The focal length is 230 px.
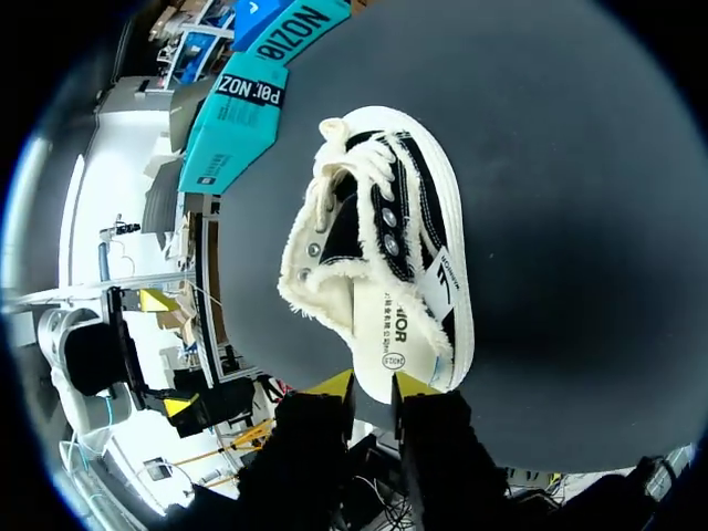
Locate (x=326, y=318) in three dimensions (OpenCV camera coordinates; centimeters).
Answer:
(-3.0, 2.6, 16.3)

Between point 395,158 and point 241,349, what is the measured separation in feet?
1.83

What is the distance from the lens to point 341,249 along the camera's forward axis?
0.402 feet

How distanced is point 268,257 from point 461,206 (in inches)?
12.40

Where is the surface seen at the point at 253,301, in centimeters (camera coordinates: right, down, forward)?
(-22.6, 3.9, 41.9)

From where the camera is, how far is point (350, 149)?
139 mm

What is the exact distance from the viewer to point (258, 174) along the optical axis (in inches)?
15.49

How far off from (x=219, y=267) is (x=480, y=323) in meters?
0.67

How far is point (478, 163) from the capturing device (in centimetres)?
15.5

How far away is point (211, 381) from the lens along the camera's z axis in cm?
105.2

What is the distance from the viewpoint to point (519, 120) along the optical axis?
124mm

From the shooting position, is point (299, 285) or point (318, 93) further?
point (318, 93)

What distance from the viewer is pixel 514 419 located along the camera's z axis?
0.477 ft

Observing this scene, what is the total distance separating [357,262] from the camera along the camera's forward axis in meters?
0.11

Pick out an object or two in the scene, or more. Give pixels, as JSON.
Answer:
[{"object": "insole", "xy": [382, 321]}]

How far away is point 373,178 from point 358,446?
1347 mm

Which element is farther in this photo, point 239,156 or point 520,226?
point 239,156

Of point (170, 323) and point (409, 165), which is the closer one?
point (409, 165)
